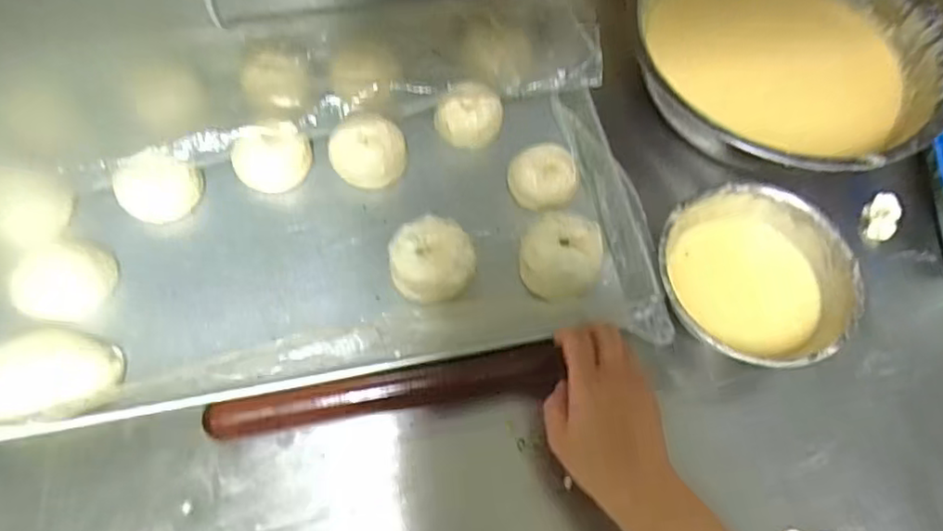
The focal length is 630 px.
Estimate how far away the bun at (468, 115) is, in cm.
63.3
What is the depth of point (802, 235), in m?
0.52
